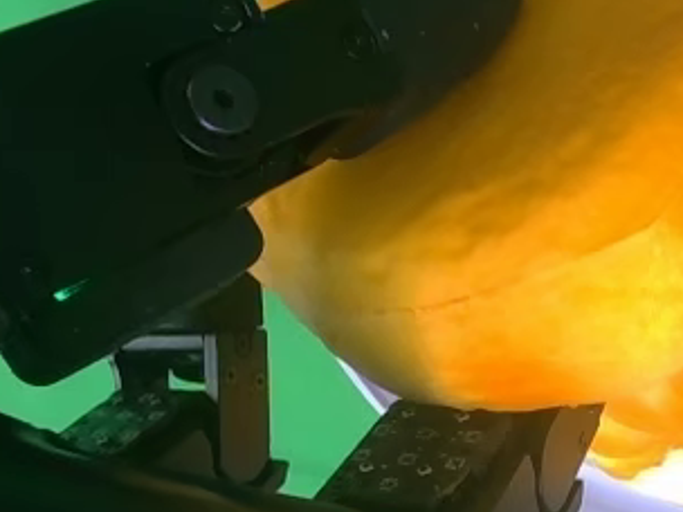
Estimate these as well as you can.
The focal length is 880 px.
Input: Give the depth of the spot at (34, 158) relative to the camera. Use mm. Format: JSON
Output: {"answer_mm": 72}
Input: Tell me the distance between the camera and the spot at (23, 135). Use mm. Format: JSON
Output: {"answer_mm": 72}
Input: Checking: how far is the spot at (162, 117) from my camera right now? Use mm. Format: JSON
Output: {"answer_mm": 77}
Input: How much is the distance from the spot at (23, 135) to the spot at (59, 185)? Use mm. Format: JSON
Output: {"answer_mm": 4}
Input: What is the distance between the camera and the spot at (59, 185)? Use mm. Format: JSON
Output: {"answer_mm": 73}
